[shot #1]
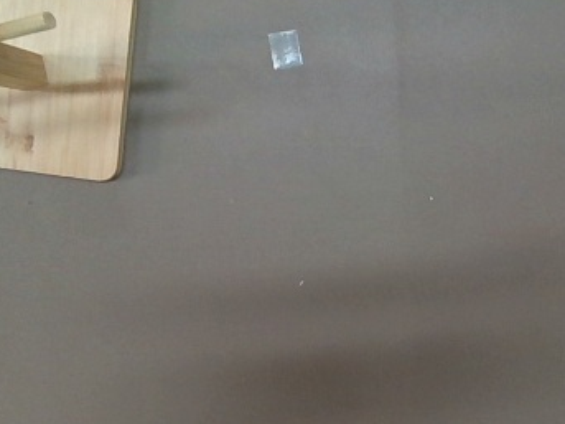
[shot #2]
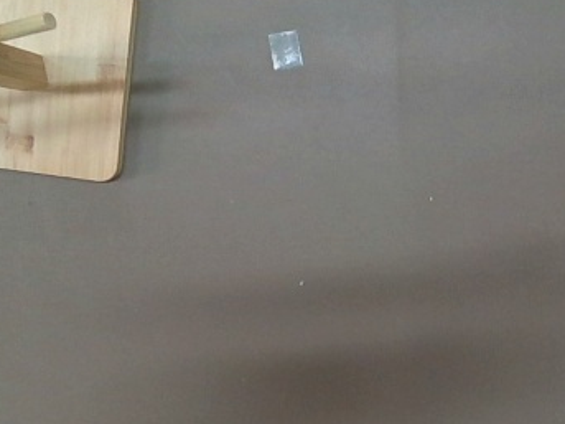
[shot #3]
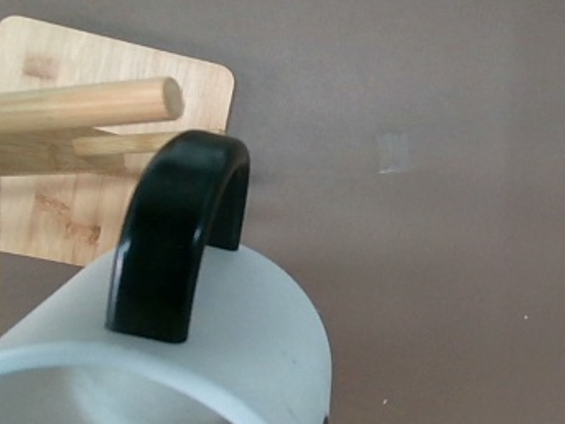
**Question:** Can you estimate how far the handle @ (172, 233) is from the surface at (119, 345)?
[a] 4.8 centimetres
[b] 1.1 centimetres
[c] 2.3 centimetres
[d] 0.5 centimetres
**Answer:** [c] 2.3 centimetres

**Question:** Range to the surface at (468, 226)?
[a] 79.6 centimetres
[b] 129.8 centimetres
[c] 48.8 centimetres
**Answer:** [c] 48.8 centimetres

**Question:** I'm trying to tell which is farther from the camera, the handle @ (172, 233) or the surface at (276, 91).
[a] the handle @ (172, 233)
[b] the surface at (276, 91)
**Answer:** [b] the surface at (276, 91)

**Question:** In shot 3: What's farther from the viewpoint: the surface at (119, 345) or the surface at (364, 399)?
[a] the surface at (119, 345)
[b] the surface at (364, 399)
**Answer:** [b] the surface at (364, 399)

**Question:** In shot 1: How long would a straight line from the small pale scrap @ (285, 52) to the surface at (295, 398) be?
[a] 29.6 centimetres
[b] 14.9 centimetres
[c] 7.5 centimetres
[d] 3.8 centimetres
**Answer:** [a] 29.6 centimetres

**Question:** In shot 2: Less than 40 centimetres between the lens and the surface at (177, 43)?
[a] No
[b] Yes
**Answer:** [a] No

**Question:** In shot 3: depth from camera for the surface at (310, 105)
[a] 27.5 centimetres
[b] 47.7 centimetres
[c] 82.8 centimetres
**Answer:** [b] 47.7 centimetres

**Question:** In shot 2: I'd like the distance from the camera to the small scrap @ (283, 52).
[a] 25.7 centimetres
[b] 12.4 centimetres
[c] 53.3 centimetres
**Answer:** [c] 53.3 centimetres

